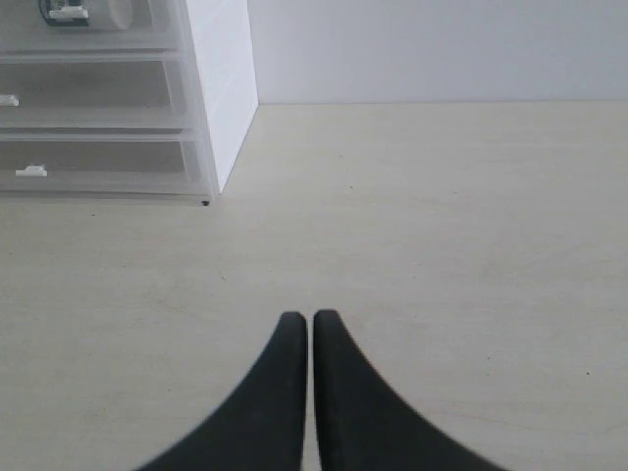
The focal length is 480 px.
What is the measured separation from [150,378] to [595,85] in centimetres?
63.1

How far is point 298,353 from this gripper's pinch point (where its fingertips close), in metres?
0.028

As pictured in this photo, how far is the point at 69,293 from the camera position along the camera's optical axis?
390 mm

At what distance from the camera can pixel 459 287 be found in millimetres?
379

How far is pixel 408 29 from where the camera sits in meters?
0.612

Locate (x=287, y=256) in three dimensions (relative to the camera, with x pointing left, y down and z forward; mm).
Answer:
(22, 36, 417)

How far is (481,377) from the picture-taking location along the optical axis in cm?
31.4

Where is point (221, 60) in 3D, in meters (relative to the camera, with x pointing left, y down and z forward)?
(0.093, -0.157, 0.494)

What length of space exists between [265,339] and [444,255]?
0.168m

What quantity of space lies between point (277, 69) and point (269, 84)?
0.025 meters

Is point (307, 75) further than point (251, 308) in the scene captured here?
Yes

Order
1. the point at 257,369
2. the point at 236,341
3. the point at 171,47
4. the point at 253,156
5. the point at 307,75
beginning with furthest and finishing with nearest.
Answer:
the point at 307,75, the point at 253,156, the point at 171,47, the point at 236,341, the point at 257,369

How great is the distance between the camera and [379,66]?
642 millimetres

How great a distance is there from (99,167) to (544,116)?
53.4 cm

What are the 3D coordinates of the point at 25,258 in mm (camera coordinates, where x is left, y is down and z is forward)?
(252, 38, 428)

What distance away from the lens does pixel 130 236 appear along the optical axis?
1.469ft

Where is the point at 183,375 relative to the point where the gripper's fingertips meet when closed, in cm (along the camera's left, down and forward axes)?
(8.5, 7.4, 20.2)

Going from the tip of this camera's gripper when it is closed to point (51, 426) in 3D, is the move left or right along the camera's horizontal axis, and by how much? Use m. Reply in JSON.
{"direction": "left", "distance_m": 0.158}

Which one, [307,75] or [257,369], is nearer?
[257,369]

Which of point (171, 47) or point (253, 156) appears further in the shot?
point (253, 156)

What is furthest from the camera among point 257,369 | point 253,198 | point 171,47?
point 253,198

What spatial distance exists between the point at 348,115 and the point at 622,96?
14.11 inches

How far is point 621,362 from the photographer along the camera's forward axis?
319 mm

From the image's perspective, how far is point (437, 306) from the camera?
36.4 centimetres

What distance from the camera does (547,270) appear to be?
1.286 feet

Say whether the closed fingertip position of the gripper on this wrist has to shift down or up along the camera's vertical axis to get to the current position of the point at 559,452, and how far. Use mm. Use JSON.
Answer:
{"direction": "down", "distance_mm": 101}

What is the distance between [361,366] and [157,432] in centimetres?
24.8
